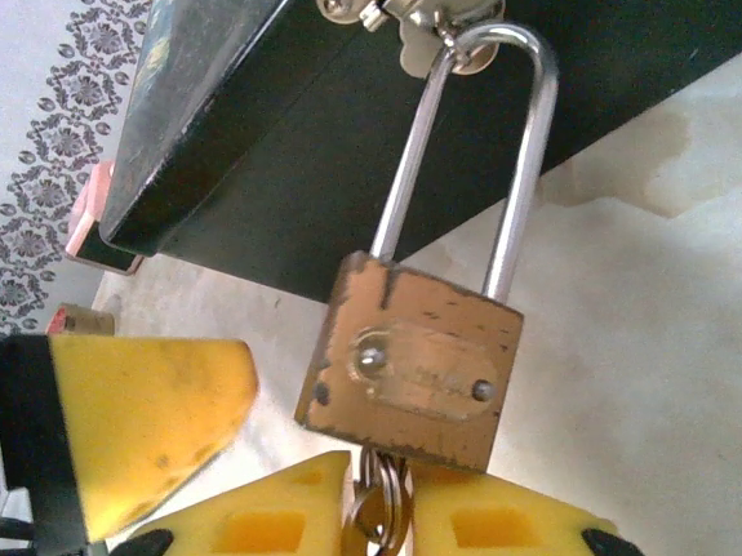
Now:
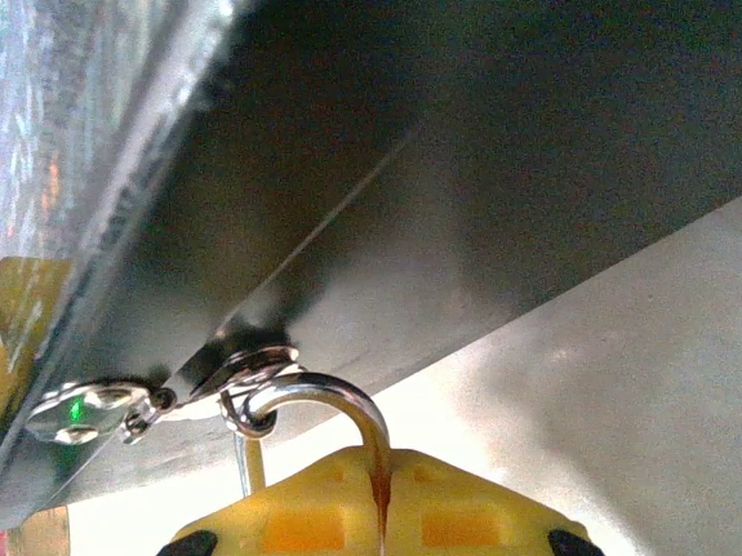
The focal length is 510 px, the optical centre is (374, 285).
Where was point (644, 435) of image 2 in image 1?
[725, 554]
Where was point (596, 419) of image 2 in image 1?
[680, 517]
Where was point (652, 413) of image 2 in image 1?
out of view
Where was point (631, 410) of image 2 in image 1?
[721, 526]
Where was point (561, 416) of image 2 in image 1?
[644, 496]
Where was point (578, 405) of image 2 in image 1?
[666, 496]
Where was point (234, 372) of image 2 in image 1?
moved
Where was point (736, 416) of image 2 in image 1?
out of view
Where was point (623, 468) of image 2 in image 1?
out of view
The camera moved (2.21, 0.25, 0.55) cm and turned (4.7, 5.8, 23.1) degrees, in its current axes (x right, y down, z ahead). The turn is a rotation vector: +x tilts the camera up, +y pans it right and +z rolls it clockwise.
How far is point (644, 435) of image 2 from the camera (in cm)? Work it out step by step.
Match in image 1: (725, 554)
Lens distortion: small
With the camera's turn undone = (725, 554) rotated by (-4.7, -5.8, -23.1) degrees = (745, 440)
Shift in x = 745 − 644 = 101 px
Pixels from centre = 745 − 374 = 371 px
Depth = (focal length × move right − pixels from centre × move ahead) ÷ shift = (510 × 2.21 − 371 × 0.55) ÷ 101 = (1127.1 − 204.05) ÷ 101 = 923.05 ÷ 101 = 9.1 cm
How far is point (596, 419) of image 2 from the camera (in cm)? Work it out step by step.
Match in image 1: (680, 517)
Lens distortion: small
With the camera's turn undone = (680, 517) rotated by (-4.7, -5.8, -23.1) degrees = (693, 425)
Shift in x = 693 − 596 = 97 px
Pixels from centre = 693 − 374 = 319 px
Depth = (focal length × move right − pixels from centre × move ahead) ÷ shift = (510 × 2.21 − 319 × 0.55) ÷ 97 = (1127.1 − 175.45) ÷ 97 = 951.65 ÷ 97 = 9.8 cm
